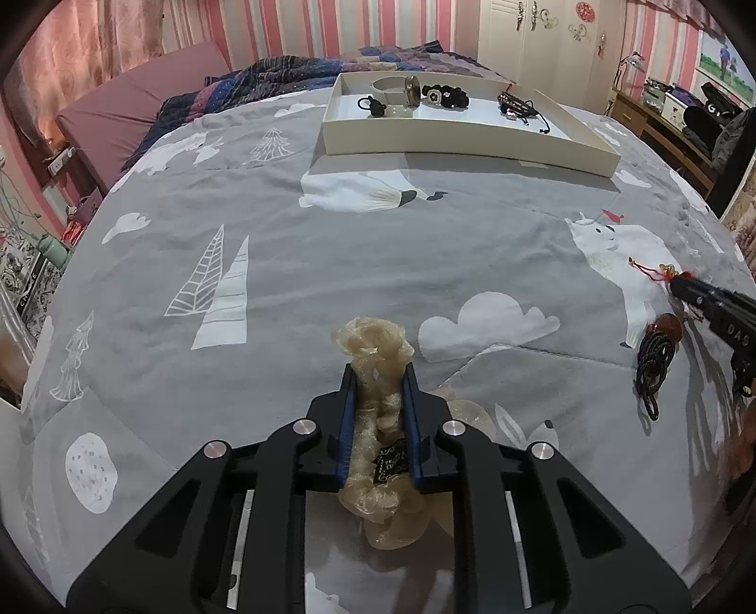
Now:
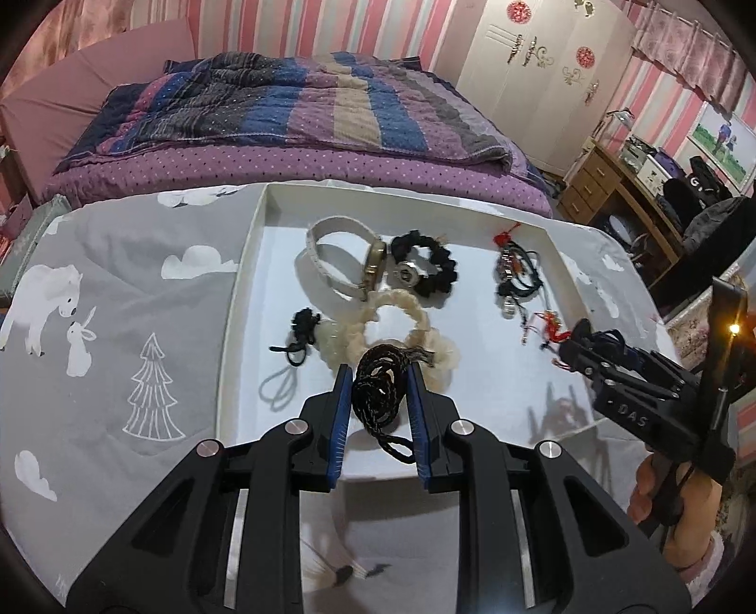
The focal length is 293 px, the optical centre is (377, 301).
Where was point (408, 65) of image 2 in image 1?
[430, 50]
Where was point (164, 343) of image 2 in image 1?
[281, 131]
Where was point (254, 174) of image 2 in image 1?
hidden
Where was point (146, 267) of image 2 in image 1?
[262, 117]
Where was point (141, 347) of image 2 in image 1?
[263, 136]
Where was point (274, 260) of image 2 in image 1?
[350, 103]
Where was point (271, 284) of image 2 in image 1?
[351, 108]
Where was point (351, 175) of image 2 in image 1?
hidden
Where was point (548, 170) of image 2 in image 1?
hidden
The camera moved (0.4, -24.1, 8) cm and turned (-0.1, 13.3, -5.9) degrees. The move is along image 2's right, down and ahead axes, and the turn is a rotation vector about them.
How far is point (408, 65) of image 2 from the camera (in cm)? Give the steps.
Same point in image 1: (430, 50)
Lens distortion: too large to triangulate
Depth: about 195.4 cm
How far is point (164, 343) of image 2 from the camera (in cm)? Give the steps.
Same point in image 1: (281, 131)
Lens distortion: too large to triangulate
Depth: about 17.2 cm
